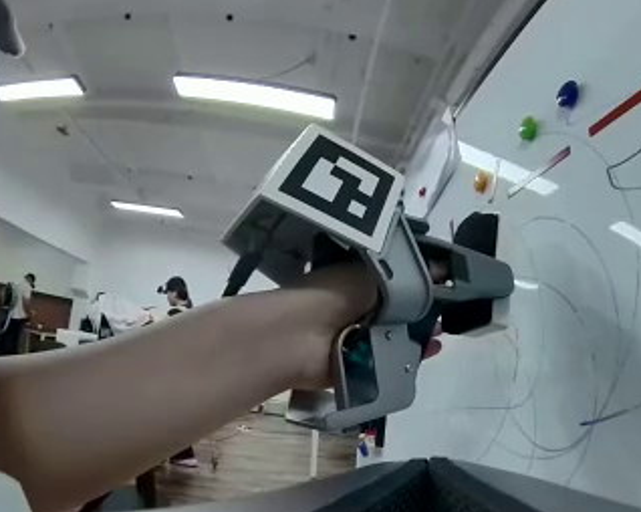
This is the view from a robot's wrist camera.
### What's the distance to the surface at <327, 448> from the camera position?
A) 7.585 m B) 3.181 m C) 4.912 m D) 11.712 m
B

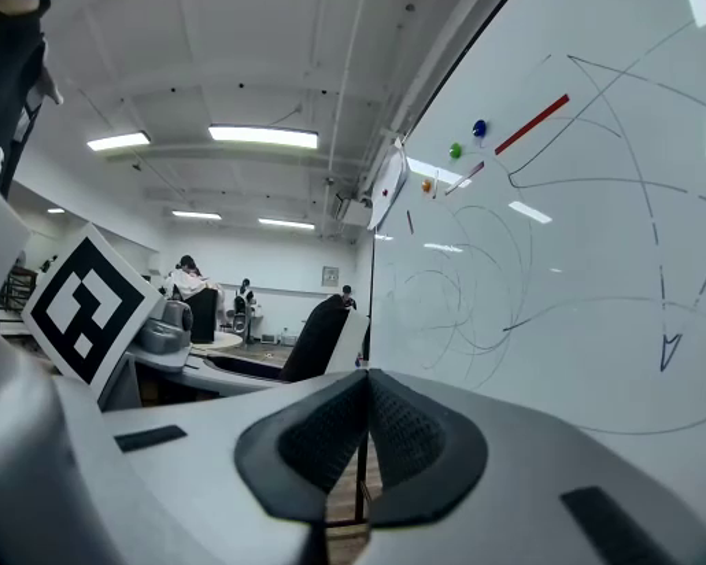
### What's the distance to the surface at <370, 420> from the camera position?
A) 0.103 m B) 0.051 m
A

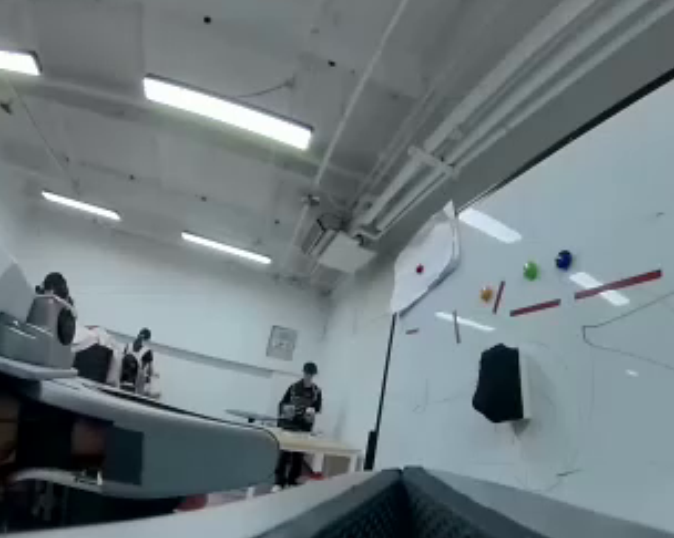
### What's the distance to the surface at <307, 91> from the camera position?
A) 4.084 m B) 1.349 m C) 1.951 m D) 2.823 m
D

